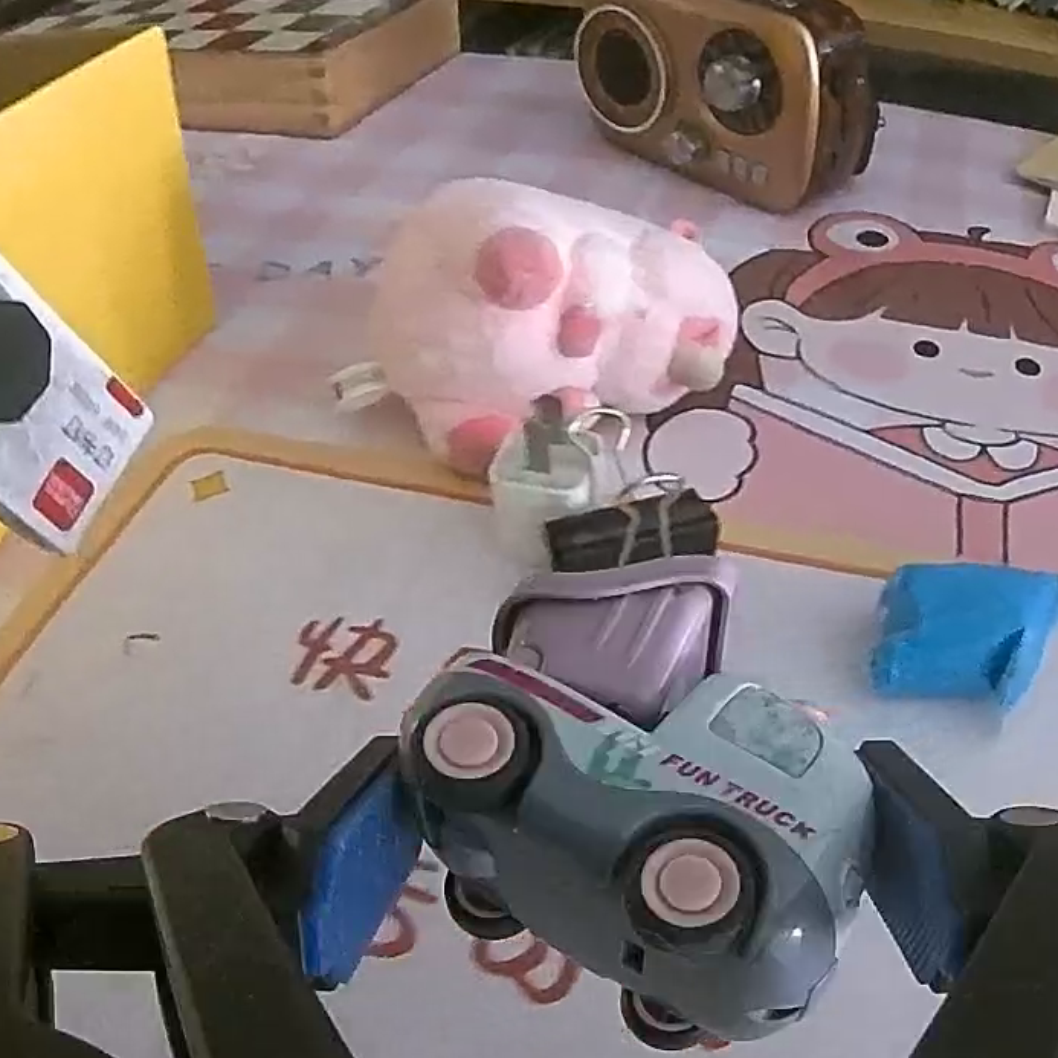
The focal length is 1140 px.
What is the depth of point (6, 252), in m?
0.296
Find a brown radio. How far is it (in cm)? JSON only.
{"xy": [727, 80], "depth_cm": 44.5}
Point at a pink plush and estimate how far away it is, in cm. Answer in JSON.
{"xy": [548, 315], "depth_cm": 30.9}
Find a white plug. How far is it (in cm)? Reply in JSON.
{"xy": [539, 469], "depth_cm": 29.9}
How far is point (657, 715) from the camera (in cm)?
13.1
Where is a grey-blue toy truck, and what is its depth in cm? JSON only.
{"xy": [654, 834], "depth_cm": 10.7}
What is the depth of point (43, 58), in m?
0.352
